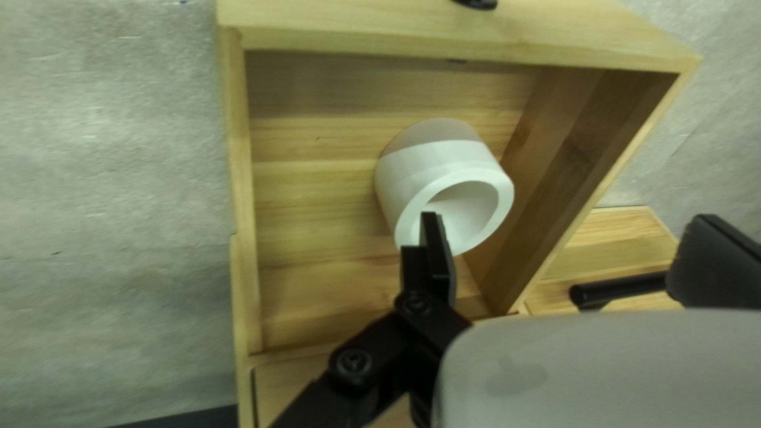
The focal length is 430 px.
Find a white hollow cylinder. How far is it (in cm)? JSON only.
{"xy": [440, 174], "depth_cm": 18.8}
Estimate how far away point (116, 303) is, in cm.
28.0
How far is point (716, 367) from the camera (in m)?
0.070
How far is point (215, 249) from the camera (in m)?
0.263
